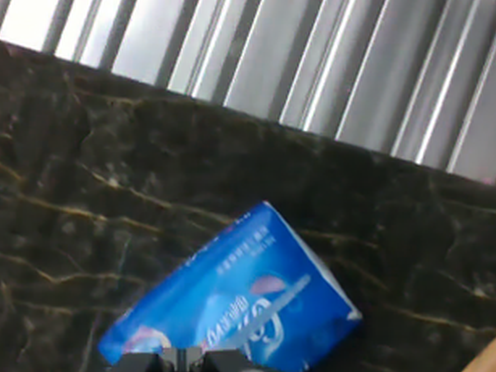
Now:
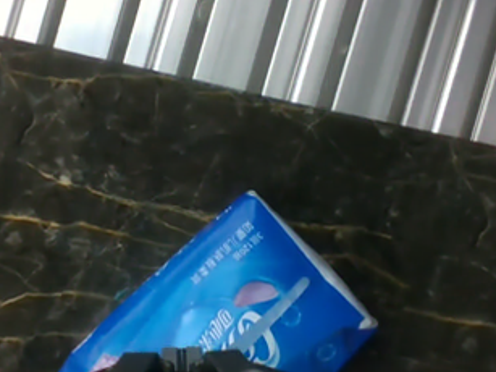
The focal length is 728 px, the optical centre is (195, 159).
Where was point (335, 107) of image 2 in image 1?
[338, 137]
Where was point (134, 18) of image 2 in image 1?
[179, 52]
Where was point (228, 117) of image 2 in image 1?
[251, 139]
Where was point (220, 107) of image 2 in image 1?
[245, 131]
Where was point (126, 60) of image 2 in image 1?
[170, 87]
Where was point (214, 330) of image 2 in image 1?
[232, 312]
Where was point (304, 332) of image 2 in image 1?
[304, 319]
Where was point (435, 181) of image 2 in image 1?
[415, 204]
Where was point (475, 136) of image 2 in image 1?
[450, 169]
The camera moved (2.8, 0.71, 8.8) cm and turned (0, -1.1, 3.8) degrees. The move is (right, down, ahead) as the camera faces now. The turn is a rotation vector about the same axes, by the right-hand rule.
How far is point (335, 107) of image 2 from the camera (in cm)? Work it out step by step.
In image 1: (338, 137)
Lens distortion: small
Corrected for the turn = (338, 137) rotated by (0, 1.1, -3.8) degrees = (351, 127)
Parallax in y = 127 - 107 = 20 px
Pixels from centre = 127 - 159 = -32 px
Depth = (focal length · move down - pixels from centre · move ahead) / parallax = (728 · 0.71 - (-32) · 8.8) / 20 = (516.88 - (-281.6)) / 20 = 798.48 / 20 = 39.9 cm
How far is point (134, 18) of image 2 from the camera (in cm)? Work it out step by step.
In image 1: (179, 52)
Lens distortion: small
Corrected for the turn = (179, 52) rotated by (0, 1.1, -3.8) degrees = (186, 53)
Parallax in x = 186 - 134 = 52 px
Pixels from centre = 186 - 195 = -9 px
Depth = (focal length · move right - pixels from centre · move ahead) / parallax = (728 · 2.8 - (-9) · 8.8) / 52 = (2038.4 - (-79.2)) / 52 = 2117.6 / 52 = 40.7 cm
